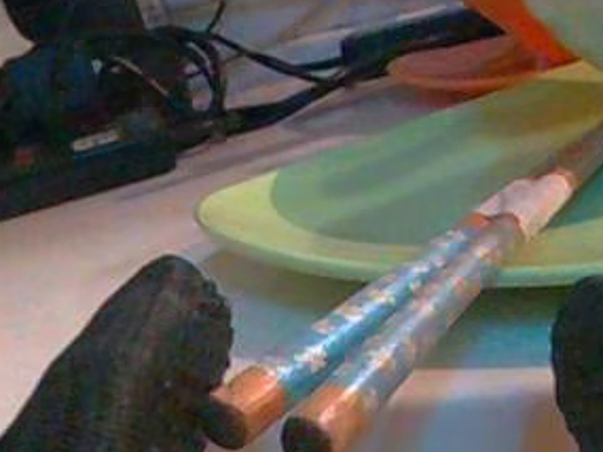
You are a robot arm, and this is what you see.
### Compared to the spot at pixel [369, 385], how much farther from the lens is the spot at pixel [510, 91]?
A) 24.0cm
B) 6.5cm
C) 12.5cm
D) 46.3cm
A

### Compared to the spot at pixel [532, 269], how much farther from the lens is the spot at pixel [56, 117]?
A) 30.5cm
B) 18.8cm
A

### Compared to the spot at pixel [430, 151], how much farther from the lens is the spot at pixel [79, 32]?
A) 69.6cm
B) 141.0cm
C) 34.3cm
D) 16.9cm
C

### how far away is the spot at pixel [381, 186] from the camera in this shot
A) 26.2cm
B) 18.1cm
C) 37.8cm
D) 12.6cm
A

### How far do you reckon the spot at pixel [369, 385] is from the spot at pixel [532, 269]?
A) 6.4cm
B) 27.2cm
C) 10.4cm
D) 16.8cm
A

